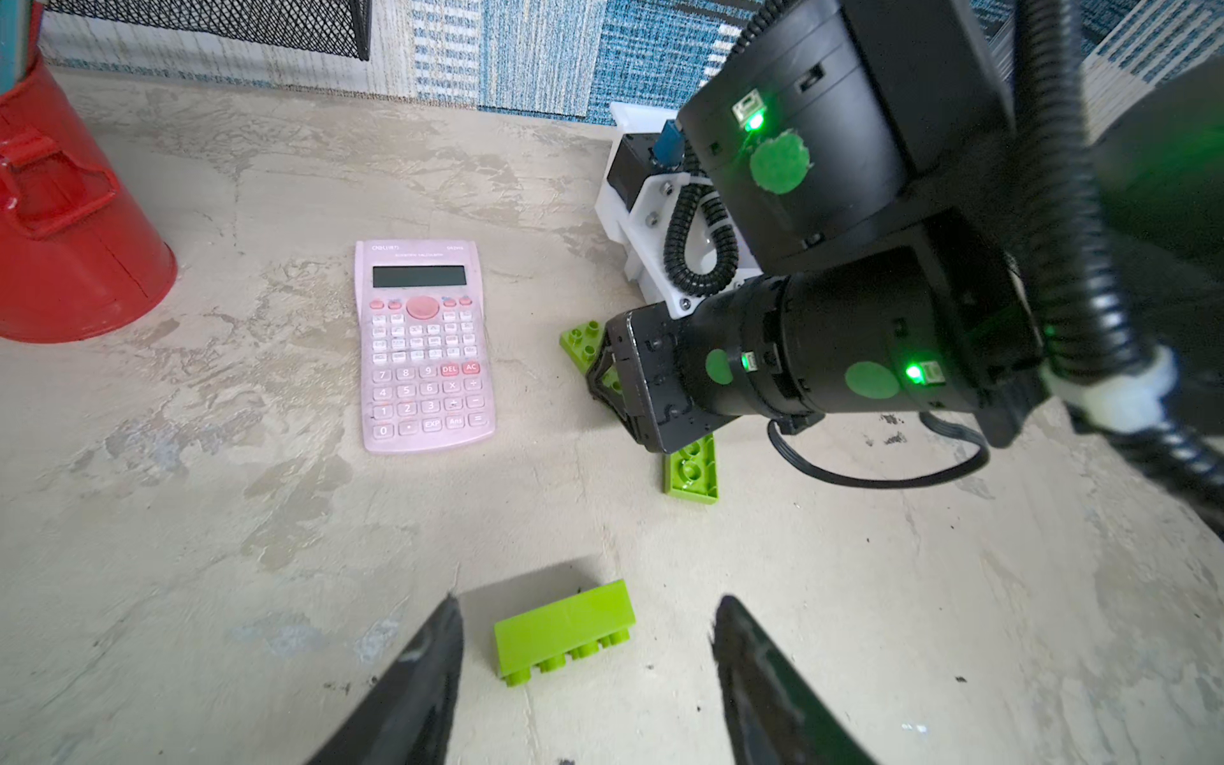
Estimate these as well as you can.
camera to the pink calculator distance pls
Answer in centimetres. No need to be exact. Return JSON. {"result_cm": 26}
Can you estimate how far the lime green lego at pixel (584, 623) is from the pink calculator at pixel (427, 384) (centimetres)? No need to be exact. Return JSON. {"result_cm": 15}
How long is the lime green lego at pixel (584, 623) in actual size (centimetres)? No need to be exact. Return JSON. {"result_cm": 6}
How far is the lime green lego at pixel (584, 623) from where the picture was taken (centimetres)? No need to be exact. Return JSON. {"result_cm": 19}
